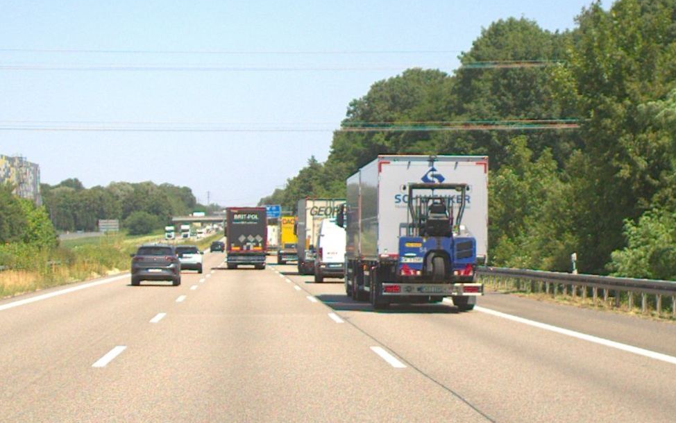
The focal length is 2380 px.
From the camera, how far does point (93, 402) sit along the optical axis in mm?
22928

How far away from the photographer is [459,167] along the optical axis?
54.1m

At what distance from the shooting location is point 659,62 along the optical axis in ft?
248

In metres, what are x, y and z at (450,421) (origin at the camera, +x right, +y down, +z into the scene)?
(0.98, 1.81, 20.58)

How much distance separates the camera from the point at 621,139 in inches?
2970

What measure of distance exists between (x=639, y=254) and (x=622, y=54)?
740 centimetres

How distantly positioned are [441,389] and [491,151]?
29116 millimetres

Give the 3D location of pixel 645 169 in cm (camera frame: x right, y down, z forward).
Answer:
(926, -127, 7195)

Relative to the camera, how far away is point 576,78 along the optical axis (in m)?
75.5

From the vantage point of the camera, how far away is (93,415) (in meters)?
20.8

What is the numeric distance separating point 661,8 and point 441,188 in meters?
24.1

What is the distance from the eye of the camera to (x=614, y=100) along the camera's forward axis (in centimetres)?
7613

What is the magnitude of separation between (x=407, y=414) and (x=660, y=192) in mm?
52884

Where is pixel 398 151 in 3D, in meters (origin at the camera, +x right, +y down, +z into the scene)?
(1.37, -1.33, 53.80)

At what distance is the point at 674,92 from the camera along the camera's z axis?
7266 centimetres

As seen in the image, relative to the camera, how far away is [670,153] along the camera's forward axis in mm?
72337
